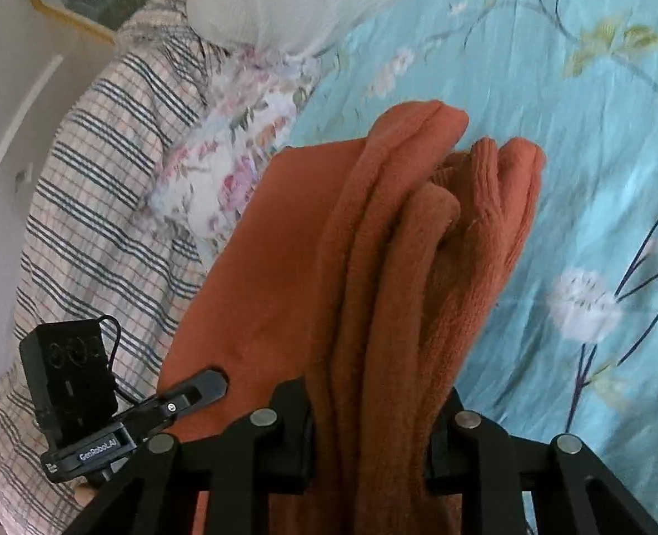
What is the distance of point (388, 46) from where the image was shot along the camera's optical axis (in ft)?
1.10

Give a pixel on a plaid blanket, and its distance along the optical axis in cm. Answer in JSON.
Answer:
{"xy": [89, 167], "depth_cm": 53.7}

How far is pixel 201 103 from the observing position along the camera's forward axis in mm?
667

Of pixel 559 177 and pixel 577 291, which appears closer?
pixel 577 291

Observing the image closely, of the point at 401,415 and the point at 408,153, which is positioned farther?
the point at 408,153

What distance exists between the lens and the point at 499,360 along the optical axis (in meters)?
0.13

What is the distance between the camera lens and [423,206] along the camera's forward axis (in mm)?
85

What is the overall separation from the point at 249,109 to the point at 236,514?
2.098ft

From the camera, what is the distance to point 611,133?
0.386ft

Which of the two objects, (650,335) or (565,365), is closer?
(650,335)

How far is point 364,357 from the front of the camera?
84 millimetres

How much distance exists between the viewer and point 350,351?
8.5 centimetres

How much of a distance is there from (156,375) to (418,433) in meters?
0.61

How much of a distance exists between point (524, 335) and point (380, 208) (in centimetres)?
9.1

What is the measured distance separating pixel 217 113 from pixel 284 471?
68.5cm

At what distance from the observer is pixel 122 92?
55.3 cm

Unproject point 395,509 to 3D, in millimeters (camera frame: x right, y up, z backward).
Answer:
(14, -58, -65)

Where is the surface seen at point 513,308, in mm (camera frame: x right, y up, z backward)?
(82, -19, -136)
